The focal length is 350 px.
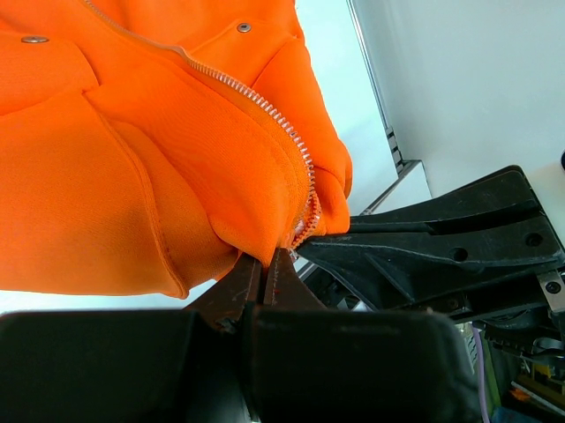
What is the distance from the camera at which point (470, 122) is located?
1.892ft

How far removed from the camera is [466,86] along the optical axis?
1.817 feet

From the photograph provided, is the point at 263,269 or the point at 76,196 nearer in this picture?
the point at 263,269

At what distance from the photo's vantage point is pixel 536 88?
490mm

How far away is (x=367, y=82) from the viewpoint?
57.3 centimetres

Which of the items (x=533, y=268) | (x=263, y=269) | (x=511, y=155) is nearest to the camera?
(x=263, y=269)

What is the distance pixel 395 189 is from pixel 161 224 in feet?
1.800

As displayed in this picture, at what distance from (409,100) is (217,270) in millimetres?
604

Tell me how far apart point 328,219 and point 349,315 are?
5.52 inches

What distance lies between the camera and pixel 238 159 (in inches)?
5.28

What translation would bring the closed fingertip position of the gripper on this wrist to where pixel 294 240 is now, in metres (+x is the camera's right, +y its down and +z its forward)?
(0.011, -0.006, 0.003)

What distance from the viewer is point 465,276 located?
0.600 ft

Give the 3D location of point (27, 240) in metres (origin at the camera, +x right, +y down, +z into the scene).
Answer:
(-0.106, 0.011, 0.142)

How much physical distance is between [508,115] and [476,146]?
72 mm

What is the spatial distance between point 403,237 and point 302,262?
324 millimetres

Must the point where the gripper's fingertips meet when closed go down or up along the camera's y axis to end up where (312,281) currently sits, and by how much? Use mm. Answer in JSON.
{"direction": "down", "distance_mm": 78}

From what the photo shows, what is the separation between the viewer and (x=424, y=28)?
55.5 cm

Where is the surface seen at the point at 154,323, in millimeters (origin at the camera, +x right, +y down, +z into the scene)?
(-13, 11, 34)

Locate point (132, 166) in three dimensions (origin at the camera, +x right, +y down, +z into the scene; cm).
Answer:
(-6.3, -2.1, 14.6)

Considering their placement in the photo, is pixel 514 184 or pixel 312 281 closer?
pixel 514 184

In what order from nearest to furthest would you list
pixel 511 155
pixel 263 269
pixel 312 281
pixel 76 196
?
pixel 263 269 < pixel 76 196 < pixel 312 281 < pixel 511 155

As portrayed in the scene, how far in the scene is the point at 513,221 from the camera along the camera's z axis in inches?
7.05

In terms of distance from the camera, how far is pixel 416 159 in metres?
0.687

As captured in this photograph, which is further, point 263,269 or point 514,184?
point 514,184

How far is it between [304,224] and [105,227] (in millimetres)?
84

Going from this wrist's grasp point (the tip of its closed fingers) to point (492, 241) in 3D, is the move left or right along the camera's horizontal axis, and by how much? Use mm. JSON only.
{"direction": "right", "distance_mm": 110}

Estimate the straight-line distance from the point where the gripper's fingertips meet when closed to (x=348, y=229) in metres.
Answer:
0.051
